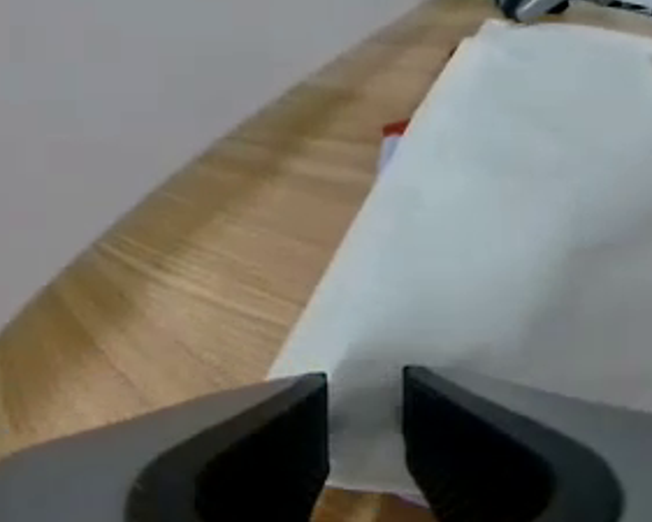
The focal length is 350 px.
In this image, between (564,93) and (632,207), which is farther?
(564,93)

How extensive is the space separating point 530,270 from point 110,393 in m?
0.18

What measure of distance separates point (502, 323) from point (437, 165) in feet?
0.27

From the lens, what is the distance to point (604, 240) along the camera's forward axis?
0.412ft

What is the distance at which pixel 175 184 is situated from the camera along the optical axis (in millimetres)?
225

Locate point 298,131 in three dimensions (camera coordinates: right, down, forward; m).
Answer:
(-0.022, -0.097, 0.251)

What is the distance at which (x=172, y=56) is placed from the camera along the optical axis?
0.19 m

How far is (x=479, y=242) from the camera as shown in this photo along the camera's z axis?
13.6 cm

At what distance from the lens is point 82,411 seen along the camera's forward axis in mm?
129

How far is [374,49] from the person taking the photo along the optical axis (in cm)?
36.1

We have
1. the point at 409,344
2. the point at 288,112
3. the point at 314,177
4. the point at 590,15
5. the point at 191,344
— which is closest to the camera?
the point at 409,344

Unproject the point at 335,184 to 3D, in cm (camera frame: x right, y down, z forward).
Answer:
(0.5, -4.5, 20.3)

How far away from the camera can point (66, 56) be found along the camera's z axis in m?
0.14

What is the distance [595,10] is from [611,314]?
712mm

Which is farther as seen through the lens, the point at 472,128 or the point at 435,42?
the point at 435,42

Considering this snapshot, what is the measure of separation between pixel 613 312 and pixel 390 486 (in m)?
0.10

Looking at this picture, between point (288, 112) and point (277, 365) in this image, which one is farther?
point (288, 112)

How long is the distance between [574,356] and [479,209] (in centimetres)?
7.1

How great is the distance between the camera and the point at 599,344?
0.358 feet

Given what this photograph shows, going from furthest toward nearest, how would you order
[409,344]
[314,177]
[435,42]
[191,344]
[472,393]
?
[435,42] > [314,177] > [191,344] > [409,344] > [472,393]

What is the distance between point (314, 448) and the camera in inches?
3.71

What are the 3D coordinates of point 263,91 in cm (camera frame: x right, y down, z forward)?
(-5.5, -14.2, 27.4)

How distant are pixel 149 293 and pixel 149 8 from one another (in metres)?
0.16
